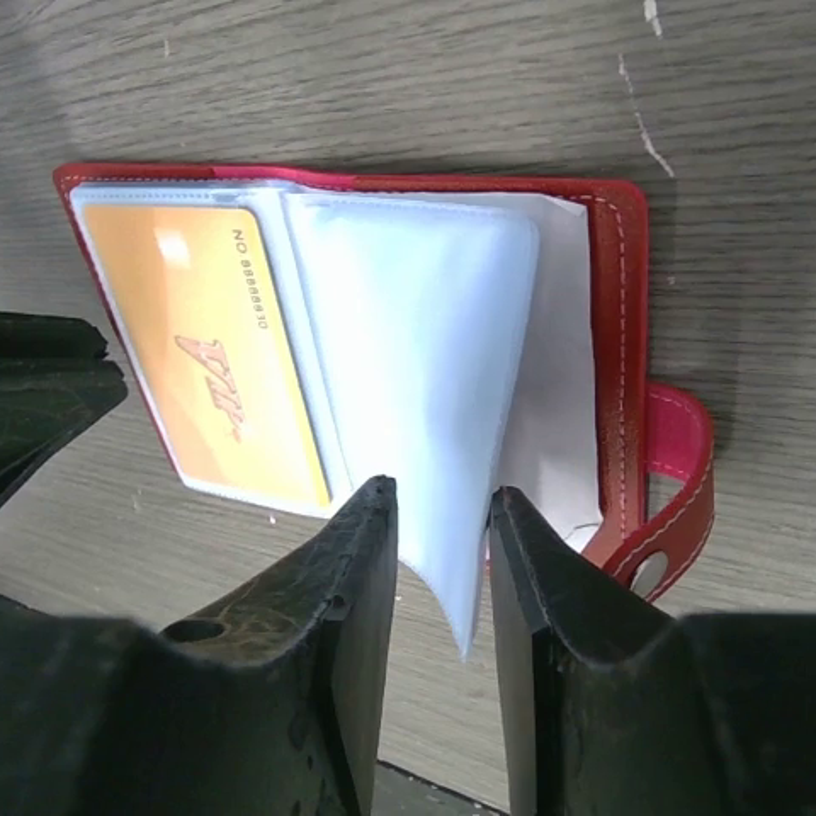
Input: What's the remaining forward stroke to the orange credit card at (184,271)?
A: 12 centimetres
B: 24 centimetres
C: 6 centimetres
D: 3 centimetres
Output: C: 6 centimetres
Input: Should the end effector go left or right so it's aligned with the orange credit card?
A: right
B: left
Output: B: left
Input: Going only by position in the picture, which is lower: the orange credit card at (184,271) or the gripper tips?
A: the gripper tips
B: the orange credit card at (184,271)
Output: A: the gripper tips
